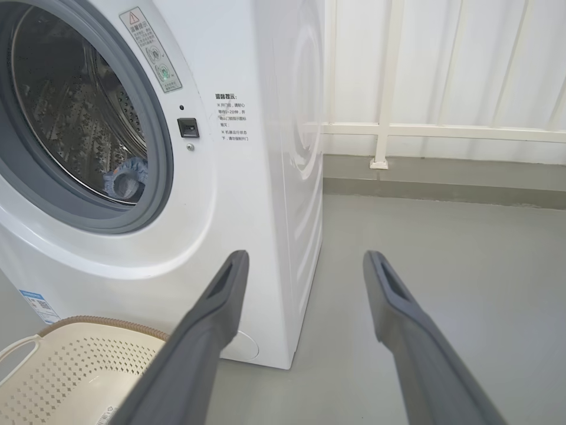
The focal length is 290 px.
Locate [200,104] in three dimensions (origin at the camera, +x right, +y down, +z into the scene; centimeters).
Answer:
(-8.4, -10.9, 29.5)

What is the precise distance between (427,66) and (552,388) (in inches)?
34.80

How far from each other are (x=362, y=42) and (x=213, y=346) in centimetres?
102.8

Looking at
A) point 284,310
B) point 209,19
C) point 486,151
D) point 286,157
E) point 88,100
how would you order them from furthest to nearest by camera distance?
point 486,151 > point 88,100 > point 284,310 > point 286,157 > point 209,19

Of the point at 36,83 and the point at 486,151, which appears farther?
the point at 486,151

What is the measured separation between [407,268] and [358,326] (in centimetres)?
22.4

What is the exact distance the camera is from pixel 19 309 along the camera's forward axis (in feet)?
2.342

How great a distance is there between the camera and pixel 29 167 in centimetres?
44.3

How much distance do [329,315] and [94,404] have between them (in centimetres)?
45.6

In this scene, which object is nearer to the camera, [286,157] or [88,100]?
[286,157]

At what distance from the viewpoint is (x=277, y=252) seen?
1.174 feet

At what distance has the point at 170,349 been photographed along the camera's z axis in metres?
0.064

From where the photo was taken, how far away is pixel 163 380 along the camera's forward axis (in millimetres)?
56

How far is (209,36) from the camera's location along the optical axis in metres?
0.244

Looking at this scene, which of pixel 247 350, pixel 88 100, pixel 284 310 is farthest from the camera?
pixel 88 100

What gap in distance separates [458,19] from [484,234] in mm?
636

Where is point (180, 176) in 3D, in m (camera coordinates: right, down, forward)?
(-0.123, -0.044, 0.352)

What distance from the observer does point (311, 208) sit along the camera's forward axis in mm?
548

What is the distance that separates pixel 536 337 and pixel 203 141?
0.692m

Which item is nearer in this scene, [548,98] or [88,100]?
[88,100]

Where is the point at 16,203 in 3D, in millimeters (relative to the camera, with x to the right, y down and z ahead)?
(-418, -13, 456)

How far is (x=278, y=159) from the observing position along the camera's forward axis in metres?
0.325

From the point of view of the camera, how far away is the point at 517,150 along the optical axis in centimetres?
101.4
